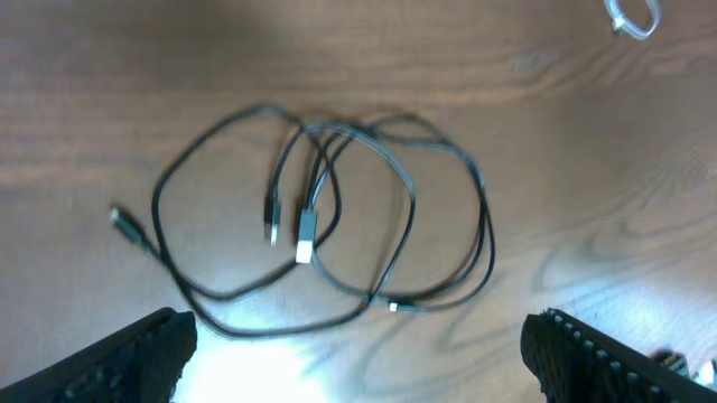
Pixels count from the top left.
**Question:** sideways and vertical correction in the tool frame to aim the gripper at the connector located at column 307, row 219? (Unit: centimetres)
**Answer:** The sideways and vertical offset from the gripper's axis to the connector located at column 307, row 219 is 4.3 centimetres left and 7.0 centimetres down.

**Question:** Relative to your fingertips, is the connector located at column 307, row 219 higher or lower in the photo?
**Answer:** The connector located at column 307, row 219 is higher in the photo.

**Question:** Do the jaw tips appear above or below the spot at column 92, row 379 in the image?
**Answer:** The jaw tips appear above the spot at column 92, row 379 in the image.

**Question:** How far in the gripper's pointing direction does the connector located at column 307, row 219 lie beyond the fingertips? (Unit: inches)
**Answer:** For the fingertips to be even with the connector located at column 307, row 219, the arm must advance 7.3 inches.

